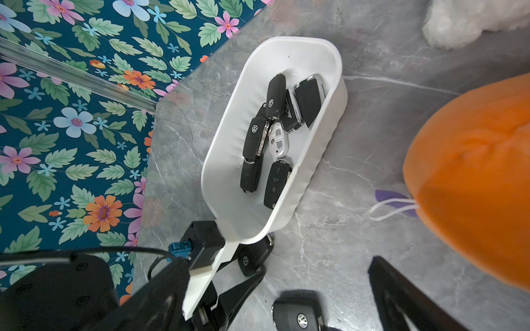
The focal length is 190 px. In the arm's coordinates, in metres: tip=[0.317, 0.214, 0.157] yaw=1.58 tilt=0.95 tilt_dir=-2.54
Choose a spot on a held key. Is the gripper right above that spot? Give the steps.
Held key: at (254, 258)
Going straight down, the gripper lands at: (354, 242)
Gap right in the image ≈ -0.134 m
Gap up in the image ≈ -0.029 m
Image right, in the arm's axes = (cos(yaw), sin(yaw)) = (cos(1.58), sin(1.58)) = (-0.009, 1.000)
Image up, in the arm's axes = (-sin(yaw), cos(yaw)) = (-1.000, -0.009)
Move = gap right * image right + gap up * image up = -0.134 * (-0.009, 1.000) + (-0.029) * (-1.000, -0.009) = (0.030, -0.134) m
New position = tip + move = (0.317, 0.214) + (0.030, -0.134) = (0.347, 0.080) m
Distance to move = sqrt(0.030^2 + (-0.134)^2) = 0.137 m
Lined up (within 0.02 m)? 0.137 >= 0.02, so no
